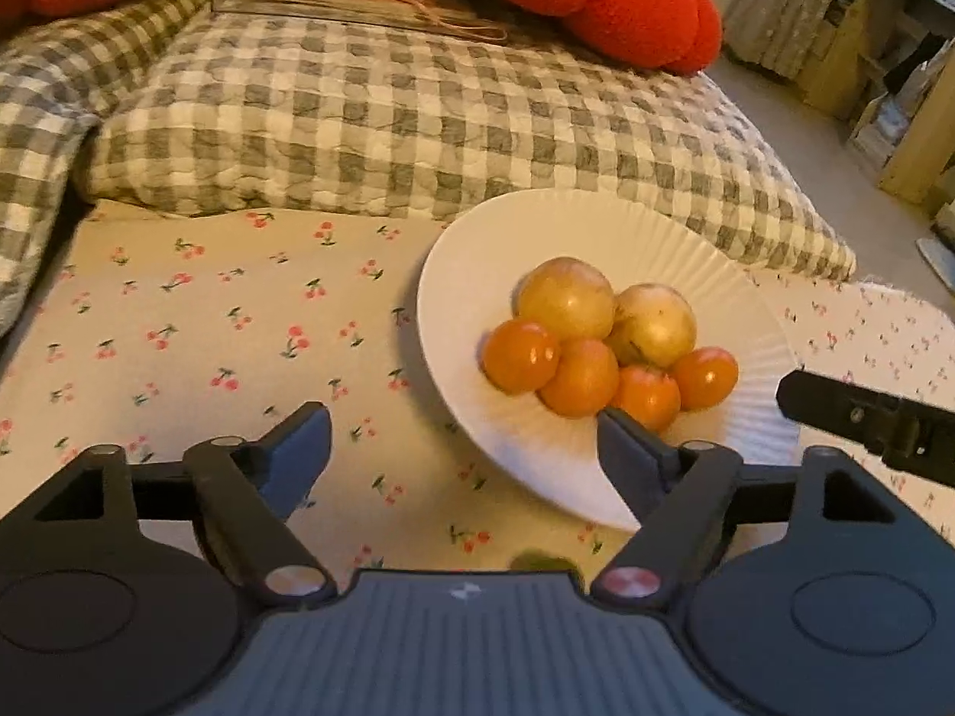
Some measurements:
- the orange tomato located at (517, 353) est. width (centimetres): 3.3
- the orange tomato located at (517, 353) depth value (centimetres): 24.3
- 3D distance between the white ridged plate located at (474, 267) and the cherry-print cloth located at (173, 332) (centimetres): 16.1
